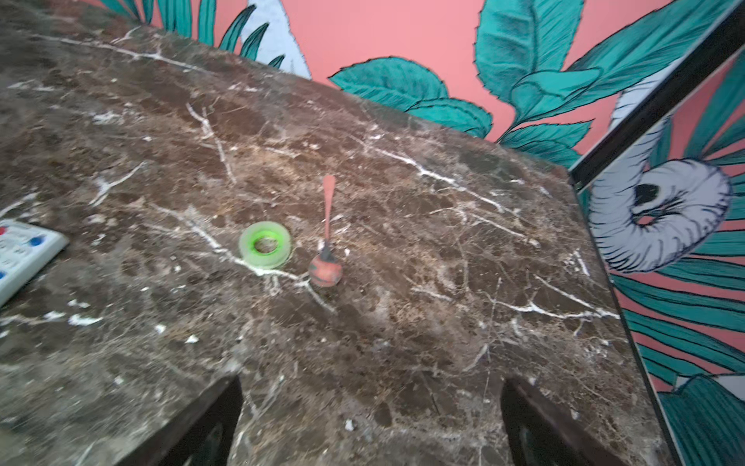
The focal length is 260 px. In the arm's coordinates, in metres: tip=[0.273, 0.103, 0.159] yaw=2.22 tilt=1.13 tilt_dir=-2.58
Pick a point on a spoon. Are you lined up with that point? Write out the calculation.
Spoon: pixel (324, 269)
Going straight down, the gripper lands at: (332, 427)
Error right in the picture ≈ -0.020 m
Error up in the picture ≈ 0.122 m
Picture right, in the arm's axes = (cos(yaw), sin(yaw)) = (cos(2.22), sin(2.22)) = (-0.605, 0.797)
Picture up, in the arm's axes = (-sin(yaw), cos(yaw)) = (-0.797, -0.605)
Move = error right · picture right + error up · picture up = -0.020 · (-0.605, 0.797) + 0.122 · (-0.797, -0.605) = (-0.085, -0.090) m
New position = tip + move = (0.273, 0.103) + (-0.085, -0.090) = (0.188, 0.013) m
Length of the move = √((-0.085)² + (-0.090)²) = 0.124 m
Lined up (within 0.02 m)? 0.124 ≥ 0.02, so no
